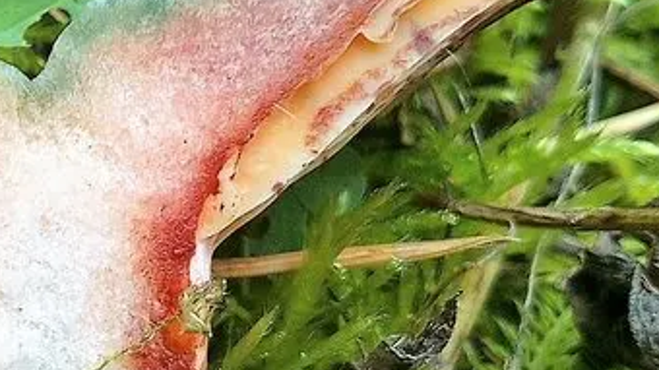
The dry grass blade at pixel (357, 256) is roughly 1 mm across.
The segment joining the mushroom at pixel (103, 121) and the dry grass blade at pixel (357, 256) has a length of 25 mm.
